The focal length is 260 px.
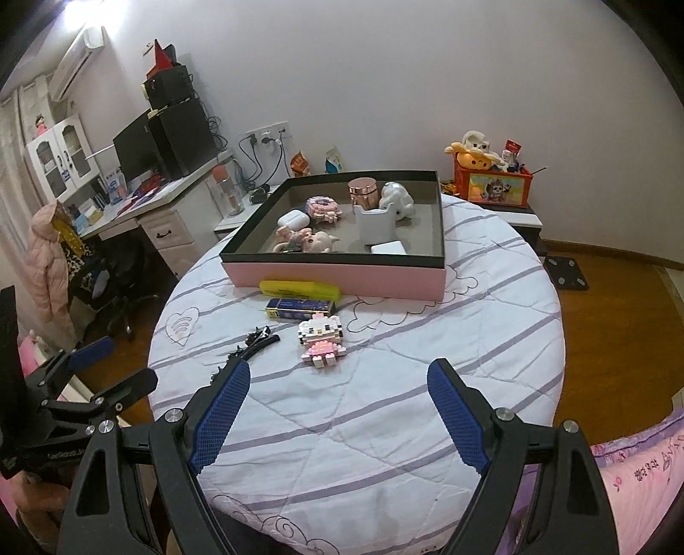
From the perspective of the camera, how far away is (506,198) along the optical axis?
0.89 metres

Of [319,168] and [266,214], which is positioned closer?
[266,214]

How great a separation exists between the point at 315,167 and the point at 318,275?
3.748 ft

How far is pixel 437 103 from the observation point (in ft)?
2.87

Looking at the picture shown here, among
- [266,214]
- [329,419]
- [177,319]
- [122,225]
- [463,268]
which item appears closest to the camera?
[329,419]

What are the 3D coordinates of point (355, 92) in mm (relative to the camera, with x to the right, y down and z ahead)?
(83, -892, 923)

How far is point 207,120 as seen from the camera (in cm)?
104.1

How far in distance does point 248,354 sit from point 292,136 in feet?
4.00

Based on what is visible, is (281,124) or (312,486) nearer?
(312,486)

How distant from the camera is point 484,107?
817 millimetres

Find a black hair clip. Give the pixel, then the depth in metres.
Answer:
[255,340], 0.281 metres

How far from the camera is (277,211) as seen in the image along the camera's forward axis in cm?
45.1

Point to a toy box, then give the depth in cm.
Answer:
(492, 184), 86.9 cm

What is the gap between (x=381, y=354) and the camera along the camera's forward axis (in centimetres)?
24.4

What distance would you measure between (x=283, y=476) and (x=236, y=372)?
0.14 metres

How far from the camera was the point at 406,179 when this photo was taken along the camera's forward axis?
1.340 ft

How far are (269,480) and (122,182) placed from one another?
218.0 centimetres

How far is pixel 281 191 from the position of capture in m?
0.46

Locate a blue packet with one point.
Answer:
(299,308)

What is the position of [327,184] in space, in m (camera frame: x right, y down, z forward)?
(-0.018, -0.199, 0.457)
